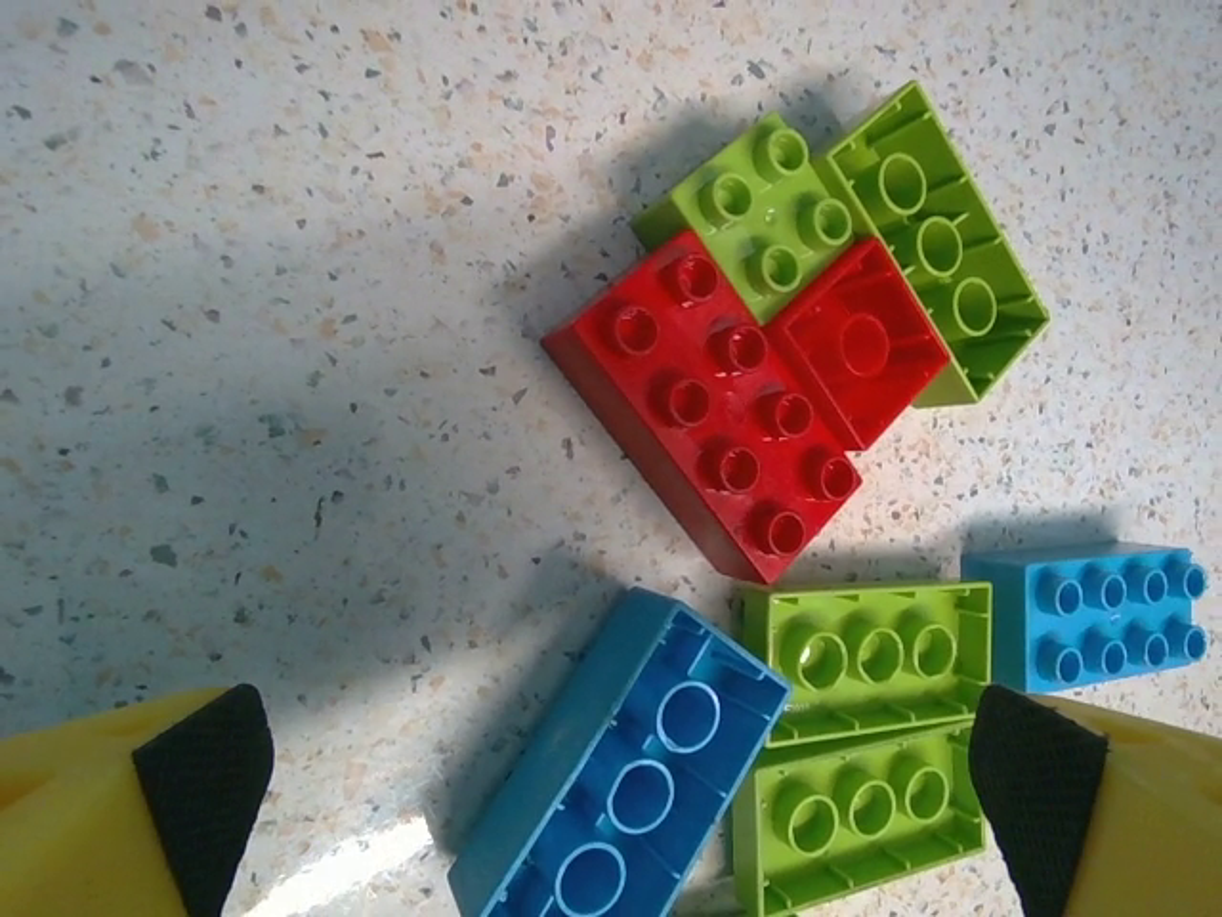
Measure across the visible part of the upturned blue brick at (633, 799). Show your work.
Real span ≈ 3.5 cm
Opposite edges: (536, 737), (701, 843)
Span in the image = √((701 − 536)² + (843 − 737)²) = 196 px
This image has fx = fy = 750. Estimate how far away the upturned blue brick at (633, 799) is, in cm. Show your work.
Depth = focal length × real span / span in the image = 750 × 3.5 / 196 = 13.4 cm
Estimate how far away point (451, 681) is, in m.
0.140
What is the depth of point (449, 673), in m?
0.139
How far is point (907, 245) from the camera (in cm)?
15.8
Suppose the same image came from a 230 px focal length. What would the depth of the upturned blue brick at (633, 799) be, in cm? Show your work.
Depth = focal length × real span / span in the image = 230 × 3.5 / 196 = 4.1 cm
